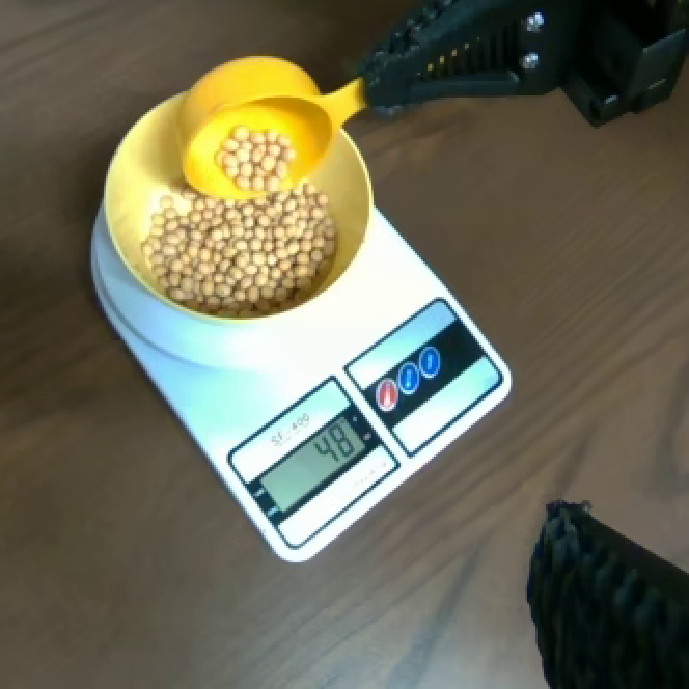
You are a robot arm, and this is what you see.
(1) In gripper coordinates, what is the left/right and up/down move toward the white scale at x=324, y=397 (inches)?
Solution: Right by 1.2 inches, then down by 4.4 inches.
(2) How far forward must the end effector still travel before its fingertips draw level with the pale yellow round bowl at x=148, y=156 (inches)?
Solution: Approx. 9.8 inches.
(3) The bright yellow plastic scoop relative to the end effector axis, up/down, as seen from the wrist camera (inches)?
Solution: Up by 1.3 inches.
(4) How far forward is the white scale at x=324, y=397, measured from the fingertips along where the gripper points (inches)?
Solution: Approx. 8.4 inches.
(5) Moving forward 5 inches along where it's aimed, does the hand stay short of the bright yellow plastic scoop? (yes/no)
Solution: Yes.
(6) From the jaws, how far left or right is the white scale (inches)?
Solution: Right by 1.2 inches.
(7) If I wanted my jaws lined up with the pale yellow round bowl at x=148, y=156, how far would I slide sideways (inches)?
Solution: Left by 2.2 inches.
